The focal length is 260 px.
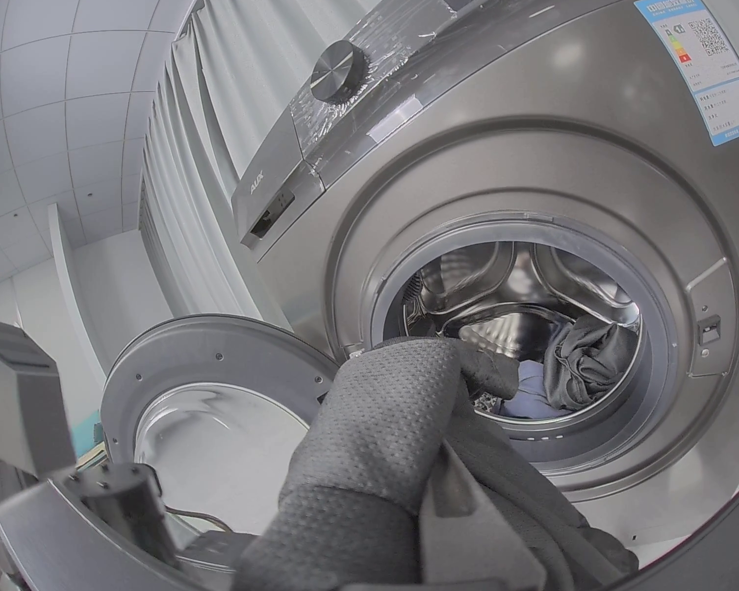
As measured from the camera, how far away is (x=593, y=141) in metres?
0.111

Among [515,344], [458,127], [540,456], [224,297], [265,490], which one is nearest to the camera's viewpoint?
[458,127]

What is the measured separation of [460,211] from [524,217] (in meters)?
0.053

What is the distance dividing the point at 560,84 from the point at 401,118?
121mm

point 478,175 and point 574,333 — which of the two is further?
point 574,333

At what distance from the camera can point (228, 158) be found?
1153mm

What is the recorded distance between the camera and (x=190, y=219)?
1395 millimetres

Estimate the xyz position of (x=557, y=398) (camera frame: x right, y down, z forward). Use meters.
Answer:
(0.260, 0.149, 0.287)

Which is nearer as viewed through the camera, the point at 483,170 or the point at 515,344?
the point at 483,170

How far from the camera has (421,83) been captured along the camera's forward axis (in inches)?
6.07

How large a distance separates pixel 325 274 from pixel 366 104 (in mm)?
192

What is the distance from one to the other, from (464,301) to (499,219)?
1.263ft

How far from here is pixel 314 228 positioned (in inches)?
11.27

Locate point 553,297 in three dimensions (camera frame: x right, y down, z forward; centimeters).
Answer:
(34.4, 0.7, 40.5)

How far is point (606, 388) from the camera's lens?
240 mm

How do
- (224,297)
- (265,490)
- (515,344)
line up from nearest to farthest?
(265,490) → (515,344) → (224,297)

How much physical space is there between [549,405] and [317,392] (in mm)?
336

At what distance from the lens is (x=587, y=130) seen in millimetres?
110

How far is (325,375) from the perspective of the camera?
319 mm

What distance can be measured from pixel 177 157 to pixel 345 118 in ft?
5.761

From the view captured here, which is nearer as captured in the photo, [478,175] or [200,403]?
[478,175]

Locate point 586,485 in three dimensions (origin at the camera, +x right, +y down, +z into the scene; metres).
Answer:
(0.262, 0.245, 0.202)

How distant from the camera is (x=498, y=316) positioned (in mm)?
502
